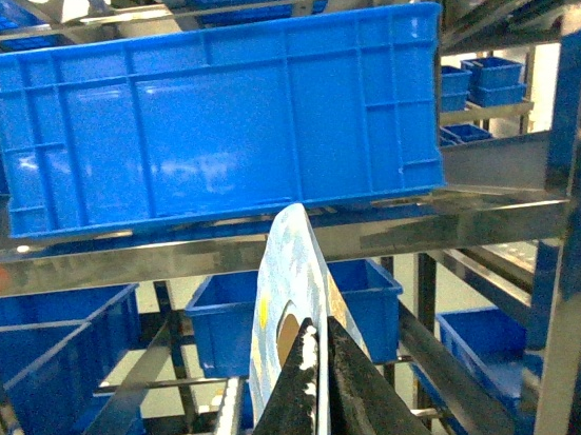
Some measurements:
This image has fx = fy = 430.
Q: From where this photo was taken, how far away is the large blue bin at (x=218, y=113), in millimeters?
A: 369 mm.
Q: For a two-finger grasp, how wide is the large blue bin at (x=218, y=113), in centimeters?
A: 16.2 cm.
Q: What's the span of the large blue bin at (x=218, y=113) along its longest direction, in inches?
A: 15.3 in.
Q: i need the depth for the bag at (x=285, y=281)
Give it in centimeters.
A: 14.3 cm.
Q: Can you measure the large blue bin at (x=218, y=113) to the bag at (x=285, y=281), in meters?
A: 0.262 m.
